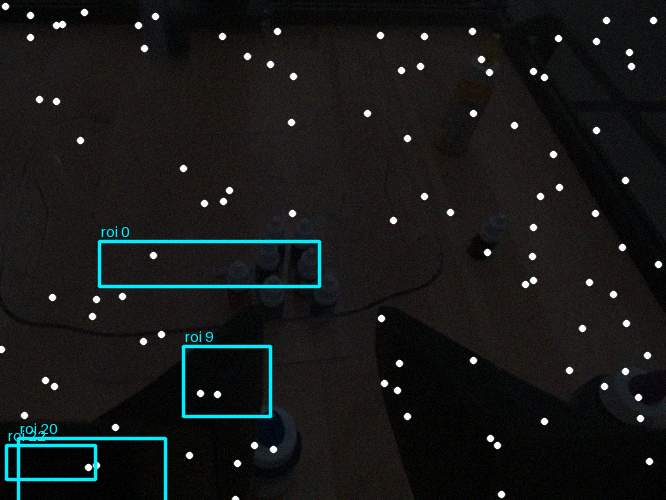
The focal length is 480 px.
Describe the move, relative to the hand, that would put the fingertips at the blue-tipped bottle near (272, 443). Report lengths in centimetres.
left 1.1cm, down 10.9cm and forward 9.0cm
